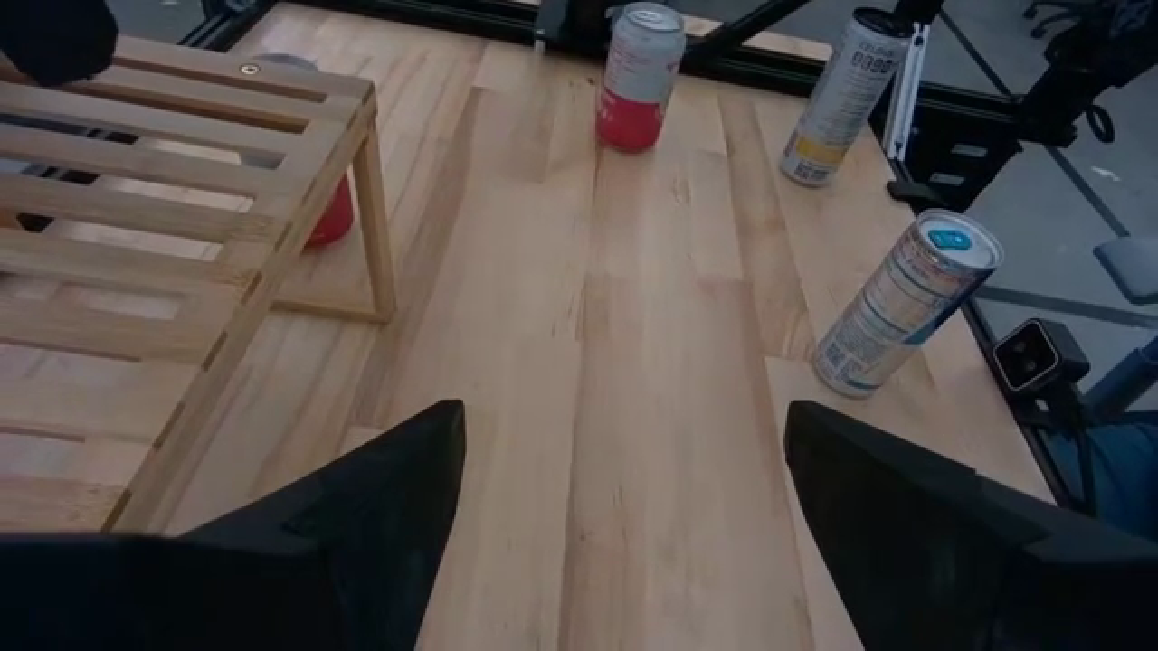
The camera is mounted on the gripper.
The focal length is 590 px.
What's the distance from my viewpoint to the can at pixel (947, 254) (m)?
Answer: 0.334
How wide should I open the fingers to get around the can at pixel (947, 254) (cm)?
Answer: 5.2
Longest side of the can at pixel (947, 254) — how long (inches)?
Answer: 5.6
